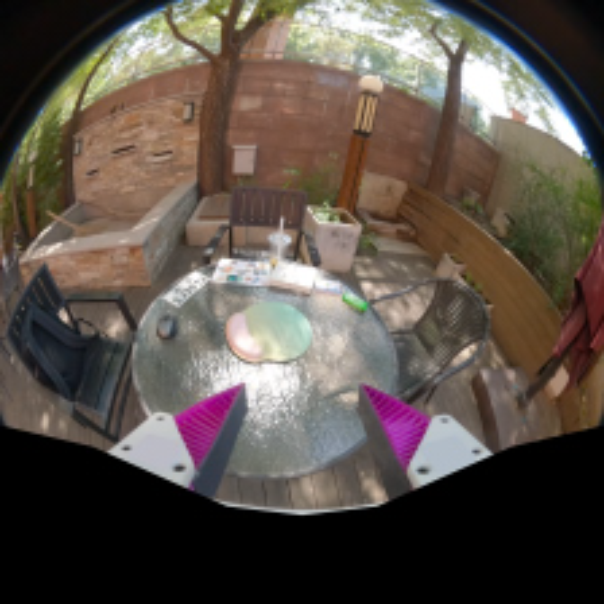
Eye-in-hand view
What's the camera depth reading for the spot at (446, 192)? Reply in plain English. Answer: The estimated depth of the spot at (446, 192) from the camera is 3.49 metres.
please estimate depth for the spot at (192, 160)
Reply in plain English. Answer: The distance from the camera to the spot at (192, 160) comes out to 2.61 metres.
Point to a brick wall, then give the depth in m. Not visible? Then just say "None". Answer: (257, 122), 2.62 metres
